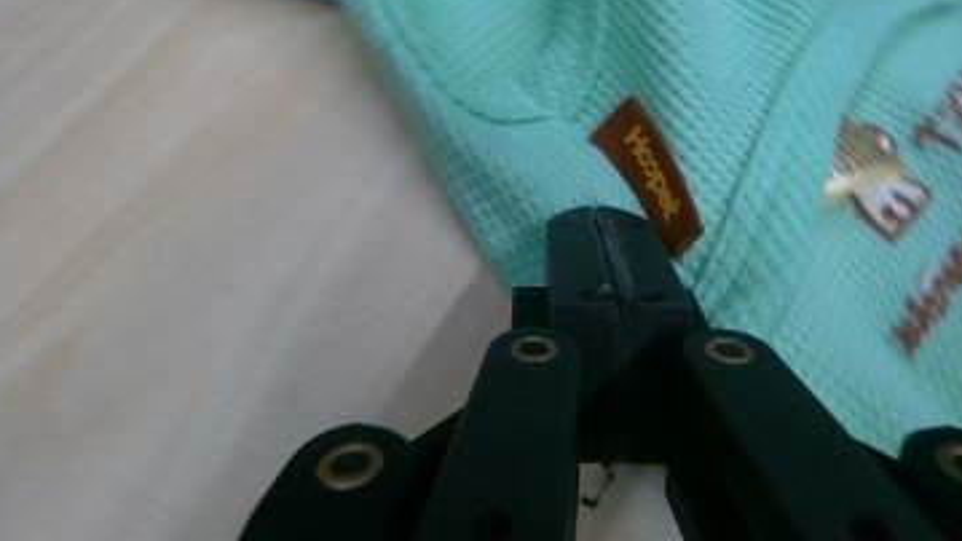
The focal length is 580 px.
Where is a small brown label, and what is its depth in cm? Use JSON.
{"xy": [628, 137], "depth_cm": 10.3}
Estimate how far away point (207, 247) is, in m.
0.11
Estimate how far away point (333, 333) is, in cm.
11.0
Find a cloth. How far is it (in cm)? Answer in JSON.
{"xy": [791, 17], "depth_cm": 11.7}
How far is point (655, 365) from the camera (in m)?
0.08
